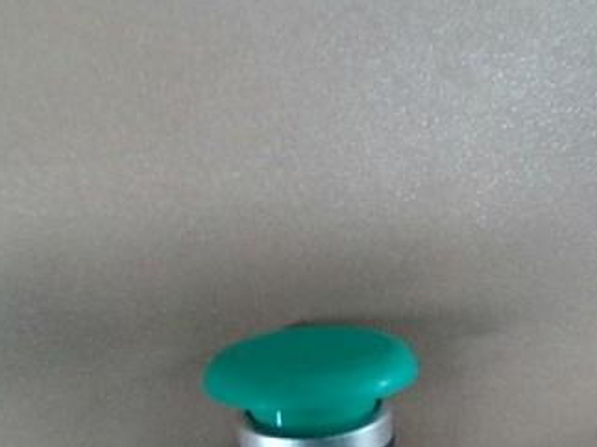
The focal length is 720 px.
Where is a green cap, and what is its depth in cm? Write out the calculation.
Position in the image: (305, 379)
Endpoints: (204, 381), (411, 381)
Size in the image = 411 - 204 = 207 px
Actual size: about 3.8 cm
Distance from the camera = focal length * actual size / size in the image = 720 * 3.8 / 207 = 13.2 cm
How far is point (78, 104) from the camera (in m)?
0.139
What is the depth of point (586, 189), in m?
0.143
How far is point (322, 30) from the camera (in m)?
0.137
